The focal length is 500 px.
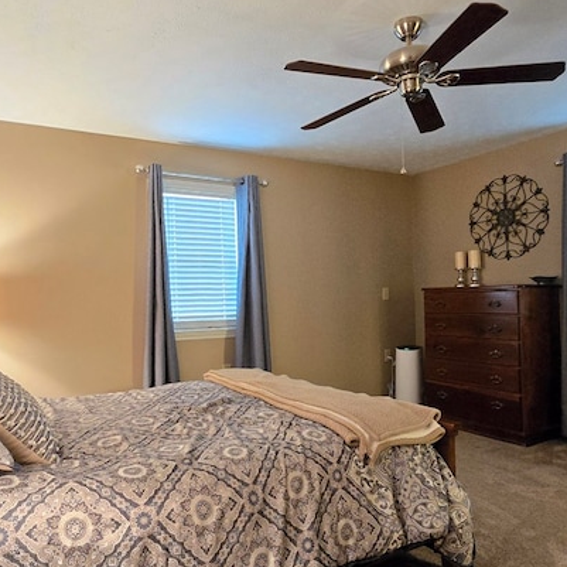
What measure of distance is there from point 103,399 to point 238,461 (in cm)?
125

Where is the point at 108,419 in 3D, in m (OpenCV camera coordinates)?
(-0.81, 0.62, 2.28)

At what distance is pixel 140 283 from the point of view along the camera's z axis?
397 centimetres

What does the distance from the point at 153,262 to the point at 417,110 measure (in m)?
2.29

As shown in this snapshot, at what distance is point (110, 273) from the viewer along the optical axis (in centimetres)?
386

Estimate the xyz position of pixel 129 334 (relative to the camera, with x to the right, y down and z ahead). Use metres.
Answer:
(-1.22, 0.40, 3.92)

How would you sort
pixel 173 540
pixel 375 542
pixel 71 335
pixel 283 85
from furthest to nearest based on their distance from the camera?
pixel 71 335, pixel 283 85, pixel 375 542, pixel 173 540

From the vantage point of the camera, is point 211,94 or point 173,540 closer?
point 173,540

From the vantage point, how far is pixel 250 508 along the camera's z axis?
66.0 inches

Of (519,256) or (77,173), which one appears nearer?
(77,173)

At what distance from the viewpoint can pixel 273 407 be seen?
239cm

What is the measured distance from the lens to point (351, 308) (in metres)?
5.06

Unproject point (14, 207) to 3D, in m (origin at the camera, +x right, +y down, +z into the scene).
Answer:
(-1.91, -0.54, 3.48)

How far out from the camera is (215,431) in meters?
2.08

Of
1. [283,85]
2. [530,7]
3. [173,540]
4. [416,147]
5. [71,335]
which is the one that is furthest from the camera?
[416,147]

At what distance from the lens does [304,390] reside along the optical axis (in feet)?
8.12

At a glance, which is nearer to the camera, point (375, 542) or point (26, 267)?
point (375, 542)

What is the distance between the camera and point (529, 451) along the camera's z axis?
12.5 ft

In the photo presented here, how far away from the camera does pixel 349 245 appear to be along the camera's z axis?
5093 mm

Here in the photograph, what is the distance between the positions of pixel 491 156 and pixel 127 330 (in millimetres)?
3596

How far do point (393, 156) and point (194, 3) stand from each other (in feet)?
9.71

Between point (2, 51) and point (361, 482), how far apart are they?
2.64 m

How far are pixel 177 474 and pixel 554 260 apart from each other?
12.5 feet
